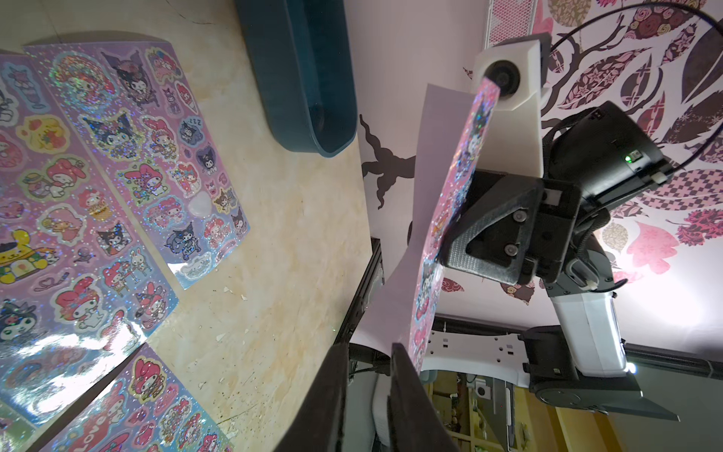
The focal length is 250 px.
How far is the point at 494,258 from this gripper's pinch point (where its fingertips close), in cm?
11.0

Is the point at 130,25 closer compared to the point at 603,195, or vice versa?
the point at 130,25

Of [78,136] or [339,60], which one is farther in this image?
[339,60]

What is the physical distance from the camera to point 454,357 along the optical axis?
0.429 m

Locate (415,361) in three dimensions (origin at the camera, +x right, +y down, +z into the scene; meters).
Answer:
(0.028, 0.072, 0.134)

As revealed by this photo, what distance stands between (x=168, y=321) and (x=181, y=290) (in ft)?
0.076

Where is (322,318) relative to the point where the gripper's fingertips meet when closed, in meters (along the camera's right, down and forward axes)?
(-0.075, 0.123, 0.365)

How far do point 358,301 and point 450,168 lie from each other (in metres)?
0.559

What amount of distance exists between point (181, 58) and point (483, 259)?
0.888 ft

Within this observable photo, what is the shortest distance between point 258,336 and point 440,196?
0.286 m

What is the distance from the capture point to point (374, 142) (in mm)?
684

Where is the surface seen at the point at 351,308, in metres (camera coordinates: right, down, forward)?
(-0.029, 0.202, 0.595)

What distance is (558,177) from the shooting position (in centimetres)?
21.3

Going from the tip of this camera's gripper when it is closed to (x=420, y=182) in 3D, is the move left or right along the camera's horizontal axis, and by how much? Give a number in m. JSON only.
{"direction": "right", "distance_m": 0.027}

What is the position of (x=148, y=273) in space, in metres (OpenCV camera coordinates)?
(-0.160, 0.039, 0.188)

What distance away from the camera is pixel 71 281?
0.480ft

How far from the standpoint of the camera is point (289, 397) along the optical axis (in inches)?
14.45

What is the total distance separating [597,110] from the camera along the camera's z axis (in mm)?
197

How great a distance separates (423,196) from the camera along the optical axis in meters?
0.118

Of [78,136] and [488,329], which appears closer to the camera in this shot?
[78,136]

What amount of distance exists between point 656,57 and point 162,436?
2.851 feet

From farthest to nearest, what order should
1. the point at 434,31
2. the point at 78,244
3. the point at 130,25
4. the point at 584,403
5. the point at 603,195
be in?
the point at 434,31
the point at 584,403
the point at 603,195
the point at 130,25
the point at 78,244

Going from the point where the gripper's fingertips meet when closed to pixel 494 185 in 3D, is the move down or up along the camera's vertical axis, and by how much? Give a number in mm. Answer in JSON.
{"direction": "up", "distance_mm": 69}

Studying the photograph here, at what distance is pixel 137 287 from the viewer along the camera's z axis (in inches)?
7.05

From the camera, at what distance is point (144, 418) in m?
0.188

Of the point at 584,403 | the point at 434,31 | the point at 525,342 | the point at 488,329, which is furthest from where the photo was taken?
the point at 488,329

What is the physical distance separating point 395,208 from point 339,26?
474 millimetres
